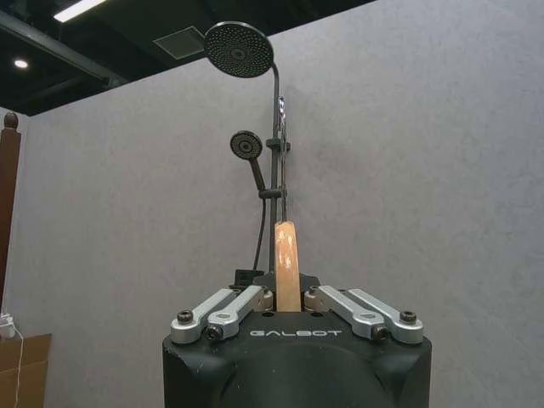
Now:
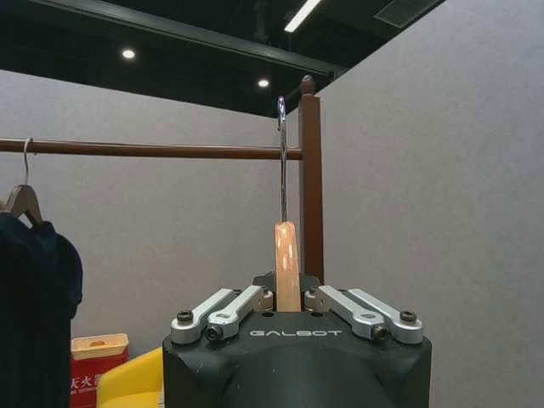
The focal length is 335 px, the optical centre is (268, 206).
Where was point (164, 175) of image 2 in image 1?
out of view
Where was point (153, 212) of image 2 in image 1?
out of view
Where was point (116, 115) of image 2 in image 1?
out of view
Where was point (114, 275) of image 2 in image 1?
out of view
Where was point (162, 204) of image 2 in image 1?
out of view
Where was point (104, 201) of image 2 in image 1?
out of view
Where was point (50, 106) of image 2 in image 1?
out of view
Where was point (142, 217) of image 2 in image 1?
out of view
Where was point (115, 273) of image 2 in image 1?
out of view
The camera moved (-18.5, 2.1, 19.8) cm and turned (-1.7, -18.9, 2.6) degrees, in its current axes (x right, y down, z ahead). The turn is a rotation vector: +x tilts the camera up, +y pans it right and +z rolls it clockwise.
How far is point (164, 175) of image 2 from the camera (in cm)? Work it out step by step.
Same point in image 1: out of view, so can't triangulate
Depth ≈ 147.3 cm
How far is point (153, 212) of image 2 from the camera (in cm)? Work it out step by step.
Same point in image 1: out of view, so can't triangulate
Depth ≈ 144.6 cm
